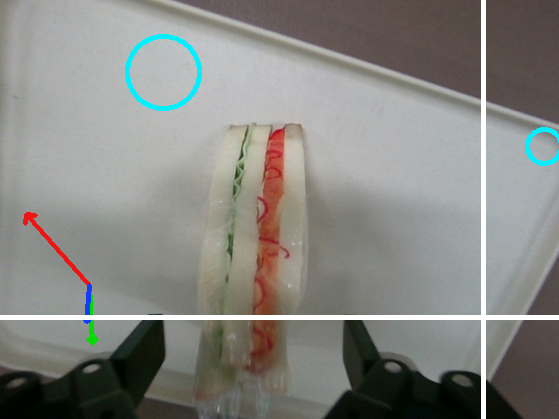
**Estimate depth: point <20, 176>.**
21.8 centimetres

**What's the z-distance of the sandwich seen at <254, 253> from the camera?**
15.6 centimetres

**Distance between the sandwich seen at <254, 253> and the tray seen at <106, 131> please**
13.3 centimetres

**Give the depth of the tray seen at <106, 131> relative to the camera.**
21.2 centimetres

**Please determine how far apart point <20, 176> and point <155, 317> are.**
15.4 centimetres

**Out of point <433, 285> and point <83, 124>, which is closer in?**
point <83, 124>

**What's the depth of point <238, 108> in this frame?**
21.0 centimetres

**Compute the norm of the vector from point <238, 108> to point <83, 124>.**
9.8 centimetres

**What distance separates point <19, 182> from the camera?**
21.9 centimetres

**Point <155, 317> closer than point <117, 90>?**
yep

